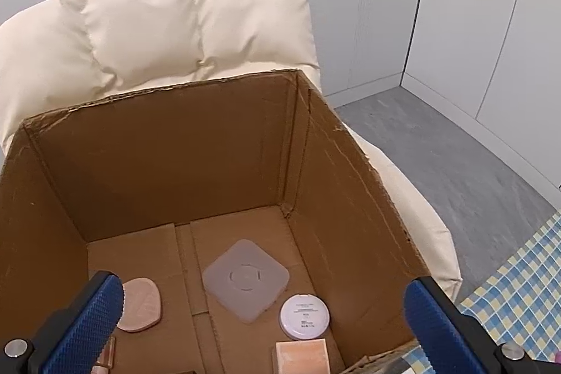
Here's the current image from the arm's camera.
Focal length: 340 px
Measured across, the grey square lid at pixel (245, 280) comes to 8 centimetres.
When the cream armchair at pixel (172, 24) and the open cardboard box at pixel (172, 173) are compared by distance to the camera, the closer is the open cardboard box.
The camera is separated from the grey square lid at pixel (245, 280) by 38 centimetres.
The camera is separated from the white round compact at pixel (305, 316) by 36 centimetres.
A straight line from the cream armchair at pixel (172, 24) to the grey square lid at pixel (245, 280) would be 37 centimetres long.
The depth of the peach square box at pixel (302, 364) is 30 centimetres.
